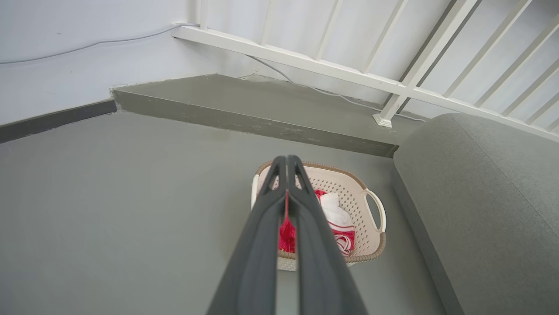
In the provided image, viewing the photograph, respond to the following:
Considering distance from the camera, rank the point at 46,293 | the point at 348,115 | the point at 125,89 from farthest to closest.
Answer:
the point at 348,115
the point at 125,89
the point at 46,293

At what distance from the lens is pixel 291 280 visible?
457 mm

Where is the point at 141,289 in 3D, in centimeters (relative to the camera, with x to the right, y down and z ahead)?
(-25.5, 25.9, 38.5)

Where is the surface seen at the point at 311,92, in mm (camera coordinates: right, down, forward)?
(150, -271, 991)

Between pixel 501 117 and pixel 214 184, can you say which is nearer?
pixel 214 184

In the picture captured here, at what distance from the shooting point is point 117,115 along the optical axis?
668mm

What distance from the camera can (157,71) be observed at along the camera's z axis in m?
0.698

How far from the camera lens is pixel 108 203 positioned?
476 millimetres

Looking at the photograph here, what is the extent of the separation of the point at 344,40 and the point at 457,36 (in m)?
0.492

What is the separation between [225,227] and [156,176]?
0.229 m

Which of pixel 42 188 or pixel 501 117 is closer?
pixel 42 188

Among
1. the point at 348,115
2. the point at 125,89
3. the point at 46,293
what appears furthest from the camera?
the point at 348,115

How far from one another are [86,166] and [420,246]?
2.943 ft

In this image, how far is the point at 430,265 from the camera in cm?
52.0

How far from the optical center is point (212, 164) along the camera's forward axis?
0.633m

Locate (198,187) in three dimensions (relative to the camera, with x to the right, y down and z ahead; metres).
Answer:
(-0.212, 0.098, 0.567)

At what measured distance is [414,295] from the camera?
1.644ft

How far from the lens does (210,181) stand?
0.591 m

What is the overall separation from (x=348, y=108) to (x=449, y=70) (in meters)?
0.508

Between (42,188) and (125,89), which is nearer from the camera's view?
(42,188)

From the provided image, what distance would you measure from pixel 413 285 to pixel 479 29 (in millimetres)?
1022

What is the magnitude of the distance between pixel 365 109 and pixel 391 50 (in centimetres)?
28.6

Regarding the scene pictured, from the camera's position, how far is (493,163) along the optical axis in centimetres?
44.1
